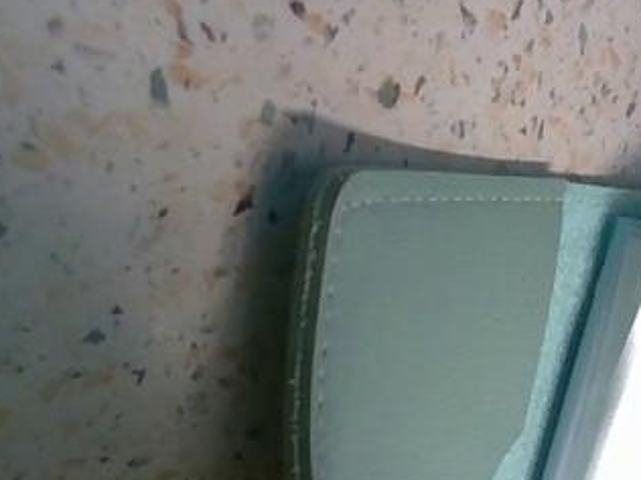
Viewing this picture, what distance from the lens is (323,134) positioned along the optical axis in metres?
0.086

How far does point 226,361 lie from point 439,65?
0.044 meters

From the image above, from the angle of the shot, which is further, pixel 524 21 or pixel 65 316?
pixel 524 21

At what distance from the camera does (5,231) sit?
6.4 centimetres

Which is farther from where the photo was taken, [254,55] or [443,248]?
[443,248]

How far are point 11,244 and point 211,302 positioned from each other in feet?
0.075

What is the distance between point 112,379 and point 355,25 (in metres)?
0.044

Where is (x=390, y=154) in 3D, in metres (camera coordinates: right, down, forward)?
(0.008, -0.010, 0.095)

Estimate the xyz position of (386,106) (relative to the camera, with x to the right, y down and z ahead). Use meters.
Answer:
(0.007, -0.015, 0.092)

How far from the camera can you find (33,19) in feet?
0.201

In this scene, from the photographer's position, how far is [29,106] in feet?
0.206

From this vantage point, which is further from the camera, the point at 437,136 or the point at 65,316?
the point at 437,136

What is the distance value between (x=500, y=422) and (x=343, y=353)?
43mm

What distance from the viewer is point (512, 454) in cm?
12.9

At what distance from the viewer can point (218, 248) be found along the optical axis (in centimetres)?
8.0

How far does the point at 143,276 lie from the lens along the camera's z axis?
0.074m

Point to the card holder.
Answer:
(433,371)

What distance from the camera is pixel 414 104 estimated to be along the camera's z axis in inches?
3.77
